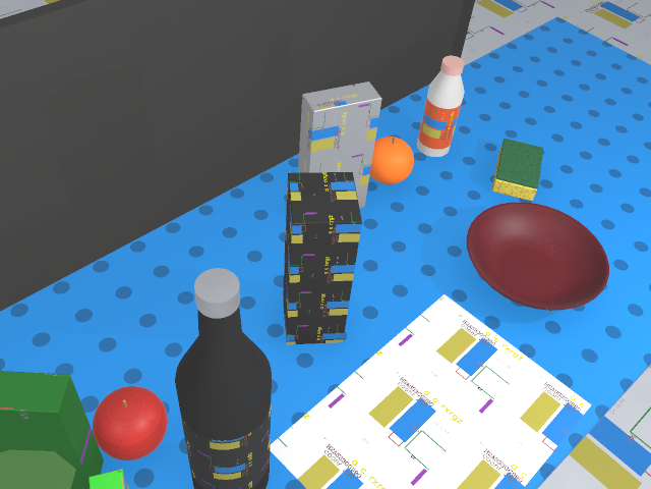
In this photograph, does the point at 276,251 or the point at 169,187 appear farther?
the point at 169,187

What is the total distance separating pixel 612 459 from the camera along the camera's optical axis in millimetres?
1522

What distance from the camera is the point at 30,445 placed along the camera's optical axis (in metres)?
0.579

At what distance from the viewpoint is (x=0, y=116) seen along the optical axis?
0.902m

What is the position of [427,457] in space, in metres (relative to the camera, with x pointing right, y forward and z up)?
(0.106, 0.706, -0.221)

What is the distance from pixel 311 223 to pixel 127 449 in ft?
0.901

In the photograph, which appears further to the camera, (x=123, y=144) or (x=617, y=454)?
(x=617, y=454)

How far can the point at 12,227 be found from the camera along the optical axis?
1025 mm

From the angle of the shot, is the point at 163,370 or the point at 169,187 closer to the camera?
the point at 163,370

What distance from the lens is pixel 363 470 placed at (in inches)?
27.25

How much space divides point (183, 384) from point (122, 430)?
6.24 inches

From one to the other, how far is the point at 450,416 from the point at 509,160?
41.7cm

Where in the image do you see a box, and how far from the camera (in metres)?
(319, 255), 0.673 metres

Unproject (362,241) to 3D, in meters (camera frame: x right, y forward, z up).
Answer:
(0.049, 0.903, 0.003)

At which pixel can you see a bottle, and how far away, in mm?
(441, 109), 965 mm

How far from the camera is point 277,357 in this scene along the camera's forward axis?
0.774 meters

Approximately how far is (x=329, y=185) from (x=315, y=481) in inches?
11.58

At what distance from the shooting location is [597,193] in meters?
1.001

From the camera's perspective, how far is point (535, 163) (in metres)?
0.989
